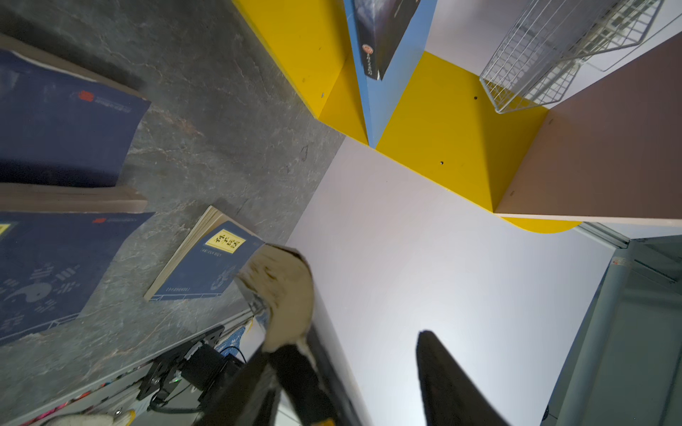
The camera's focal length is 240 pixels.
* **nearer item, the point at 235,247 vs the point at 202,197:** The point at 202,197
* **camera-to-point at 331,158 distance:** 76.5 cm
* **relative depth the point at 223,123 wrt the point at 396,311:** -51.2 cm
